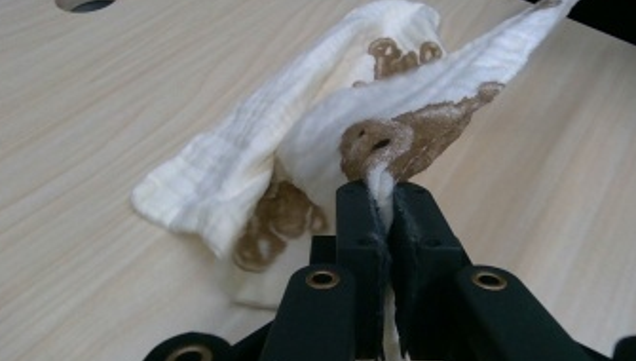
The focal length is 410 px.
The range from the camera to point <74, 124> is 27.2 cm.
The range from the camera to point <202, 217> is 22.3 cm.
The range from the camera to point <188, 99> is 28.6 cm.
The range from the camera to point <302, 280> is 7.3 cm.
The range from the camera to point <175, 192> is 24.1 cm.
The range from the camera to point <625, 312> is 19.8 cm.
